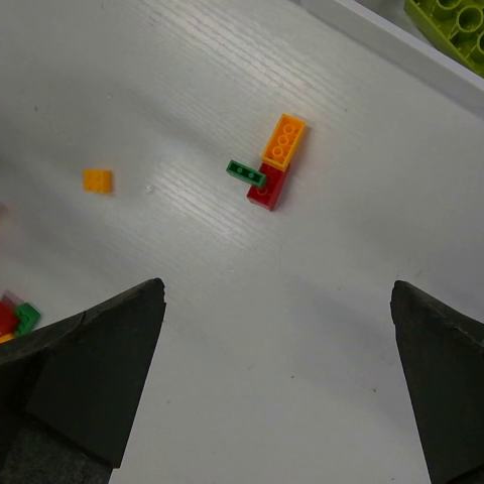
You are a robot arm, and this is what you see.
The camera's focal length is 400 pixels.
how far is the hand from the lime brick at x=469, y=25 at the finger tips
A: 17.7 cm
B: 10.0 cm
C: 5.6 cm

A: 17.7 cm

